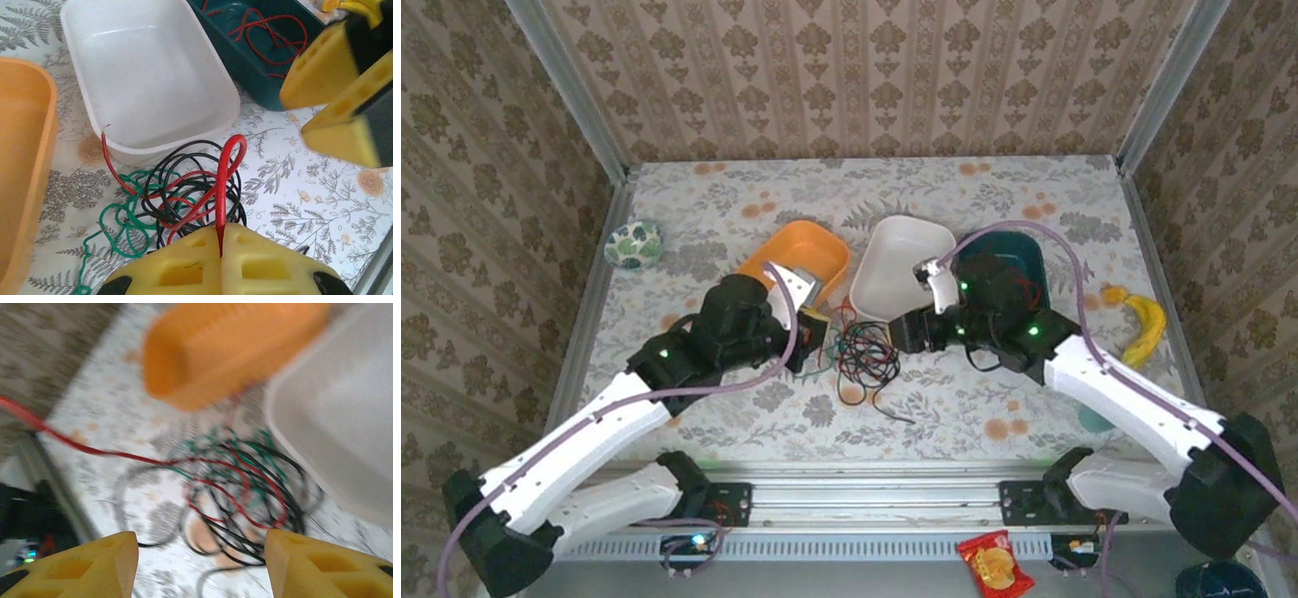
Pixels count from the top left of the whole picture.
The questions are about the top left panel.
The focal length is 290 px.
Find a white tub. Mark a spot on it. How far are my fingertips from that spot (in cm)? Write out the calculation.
Where the fingertips would meet: pixel (222, 241), depth ≈ 9.4 cm
White tub: pixel (144, 68), depth ≈ 40.3 cm
Forward = object depth − fingertip depth = 40.3 − 9.4 = 30.9 cm
Right of the fingertips ≈ -10.2 cm
Down from the fingertips ≈ -12.8 cm
Distance = √(forward² + right² + down²) = √(30.9² + (-10.2)² + (-12.8)²) = 35.0 cm
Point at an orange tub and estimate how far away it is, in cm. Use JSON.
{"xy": [5, 178], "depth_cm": 29.4}
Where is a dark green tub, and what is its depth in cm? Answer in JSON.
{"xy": [233, 68], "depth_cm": 40.5}
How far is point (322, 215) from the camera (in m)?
0.355
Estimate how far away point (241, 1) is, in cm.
50.9
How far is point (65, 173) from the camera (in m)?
0.313
